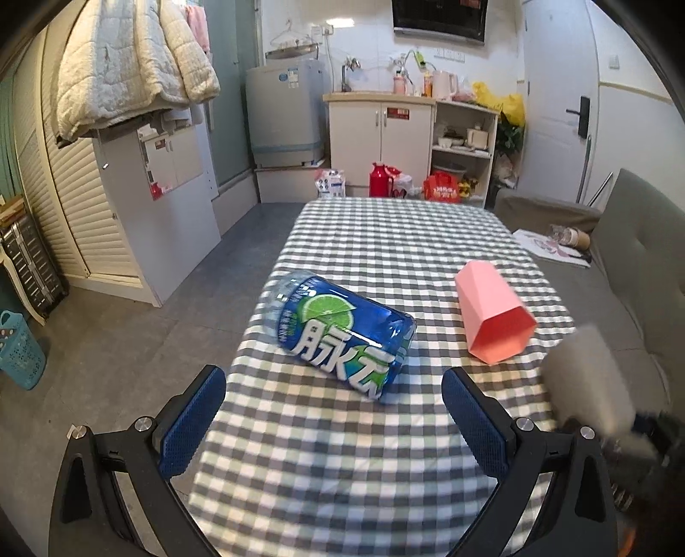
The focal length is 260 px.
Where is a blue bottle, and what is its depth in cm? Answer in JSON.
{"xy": [353, 337], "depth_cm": 16.8}
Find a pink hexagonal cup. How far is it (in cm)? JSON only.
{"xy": [498, 324], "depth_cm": 18.5}
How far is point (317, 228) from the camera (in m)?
0.419
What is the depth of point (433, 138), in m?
1.581
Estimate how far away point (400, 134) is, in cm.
150.4
